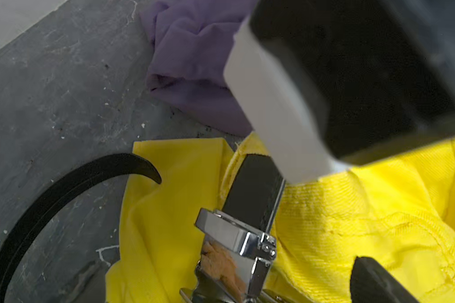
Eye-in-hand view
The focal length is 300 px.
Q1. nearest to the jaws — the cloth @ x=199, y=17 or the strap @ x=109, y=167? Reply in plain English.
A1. The fingertips lie closer to one of the cloth @ x=199, y=17 and the strap @ x=109, y=167: the strap.

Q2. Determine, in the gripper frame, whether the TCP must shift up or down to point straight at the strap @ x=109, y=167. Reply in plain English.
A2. In the gripper's own frame, pointing straight at the strap @ x=109, y=167 requires the gripper to move down.

